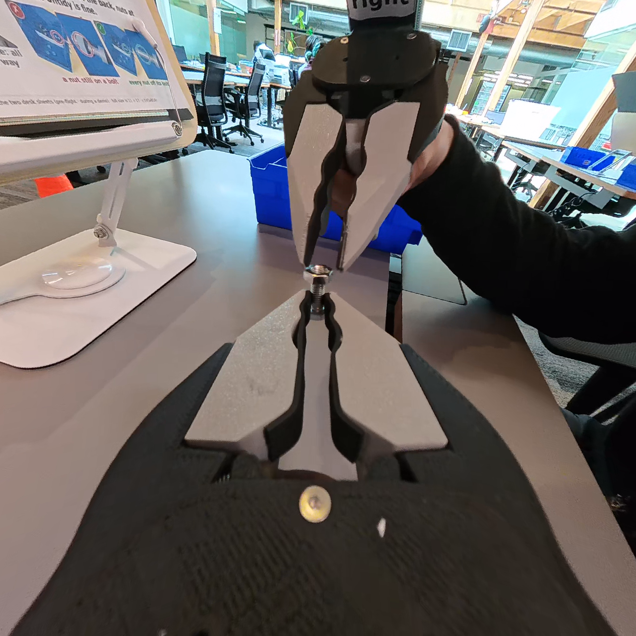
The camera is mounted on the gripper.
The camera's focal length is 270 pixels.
the spot at pixel (310, 455) depth estimate: 20 centimetres
the spot at pixel (186, 172) depth estimate: 63 centimetres
the spot at pixel (205, 73) depth estimate: 283 centimetres
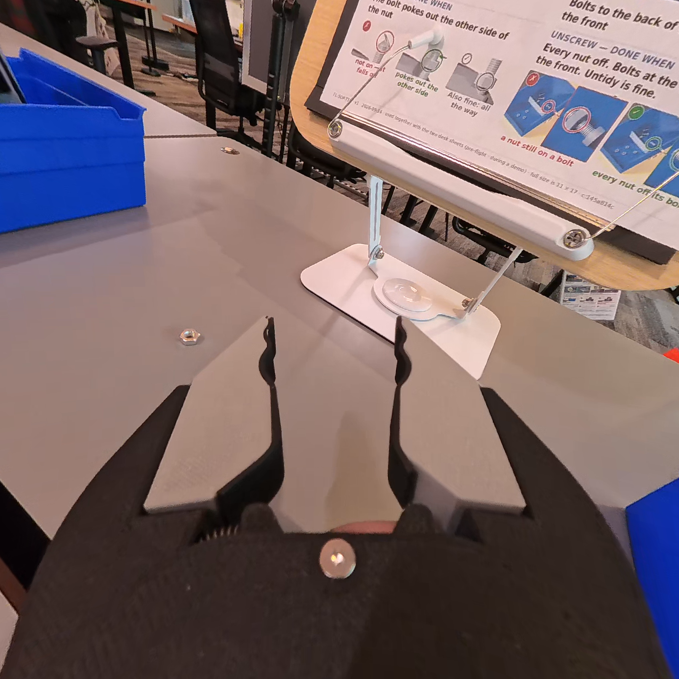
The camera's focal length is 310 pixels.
the spot at pixel (406, 402) depth estimate: 9 centimetres
the spot at pixel (334, 85) depth estimate: 26 centimetres
the spot at pixel (425, 133) depth estimate: 23 centimetres
